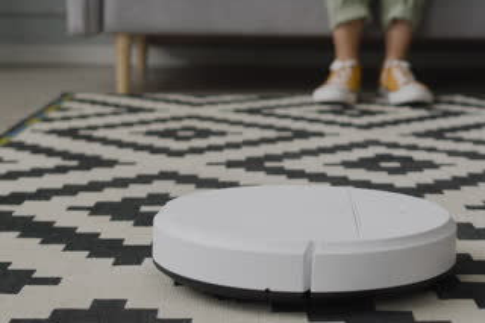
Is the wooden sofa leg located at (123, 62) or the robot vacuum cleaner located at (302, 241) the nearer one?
The robot vacuum cleaner
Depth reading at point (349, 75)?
3.01 m
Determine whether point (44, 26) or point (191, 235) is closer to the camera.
Point (191, 235)
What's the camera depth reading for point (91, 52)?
4.04 m
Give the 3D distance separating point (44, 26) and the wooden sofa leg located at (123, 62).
0.96 m
